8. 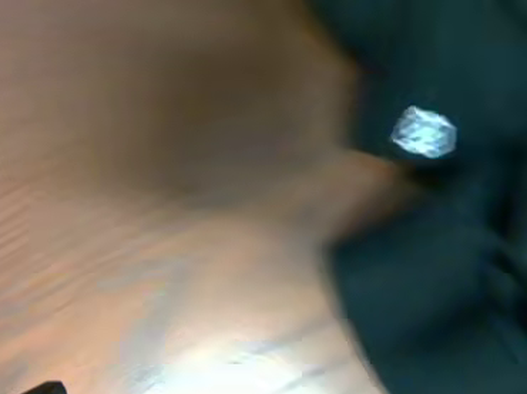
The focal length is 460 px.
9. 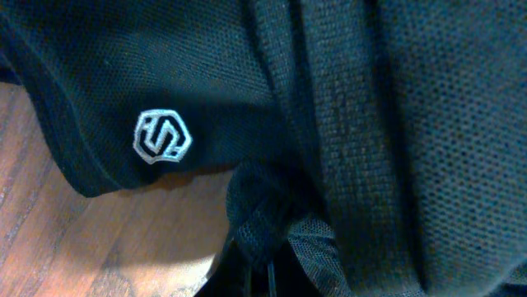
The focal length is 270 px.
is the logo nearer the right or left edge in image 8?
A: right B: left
A
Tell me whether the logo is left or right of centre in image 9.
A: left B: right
A
